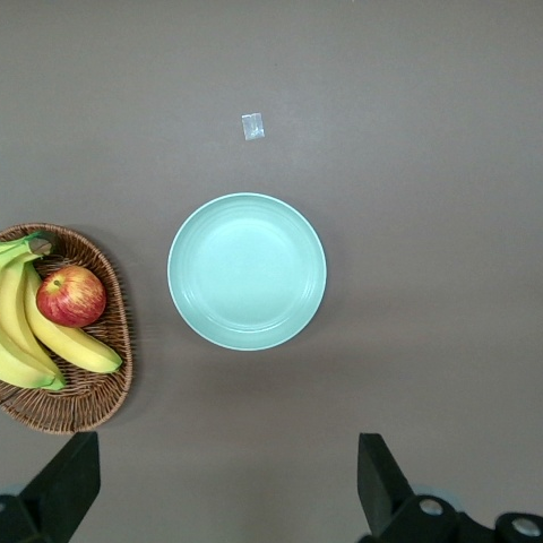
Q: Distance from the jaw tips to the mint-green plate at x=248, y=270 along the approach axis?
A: Roughly 40.5 centimetres ahead of the tips.
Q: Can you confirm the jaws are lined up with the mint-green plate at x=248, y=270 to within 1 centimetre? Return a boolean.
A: False
